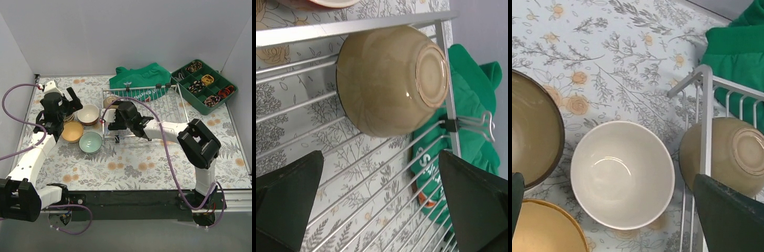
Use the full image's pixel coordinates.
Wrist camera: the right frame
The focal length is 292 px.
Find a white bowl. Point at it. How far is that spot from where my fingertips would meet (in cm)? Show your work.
Where the fingertips would meet: pixel (607, 181), depth: about 14.9 cm
White bowl: pixel (620, 173), depth: about 36.0 cm
Ahead = object depth - fingertip depth = 36.0 - 14.9 = 21.1 cm
Right of the fingertips: about 1.4 cm
Down from the fingertips: about 1.6 cm
Distance = sqrt(ahead^2 + right^2 + down^2) = sqrt(21.1^2 + 1.4^2 + 1.6^2) = 21.2 cm
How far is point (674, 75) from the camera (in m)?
0.438
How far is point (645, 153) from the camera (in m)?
0.341
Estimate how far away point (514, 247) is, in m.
0.302
